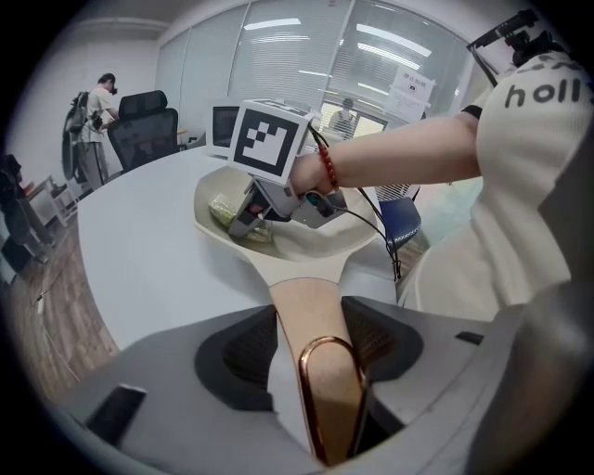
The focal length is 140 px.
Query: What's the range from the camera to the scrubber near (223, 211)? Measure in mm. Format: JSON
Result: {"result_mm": 207}
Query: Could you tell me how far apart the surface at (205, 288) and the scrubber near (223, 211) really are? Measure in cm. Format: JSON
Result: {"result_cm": 12.4}
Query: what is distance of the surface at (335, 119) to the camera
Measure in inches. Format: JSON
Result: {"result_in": 41.0}
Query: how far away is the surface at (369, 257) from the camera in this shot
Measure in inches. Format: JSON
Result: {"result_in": 11.3}
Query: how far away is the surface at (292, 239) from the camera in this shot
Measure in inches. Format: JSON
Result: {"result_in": 10.5}
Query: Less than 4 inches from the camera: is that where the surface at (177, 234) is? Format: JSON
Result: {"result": false}
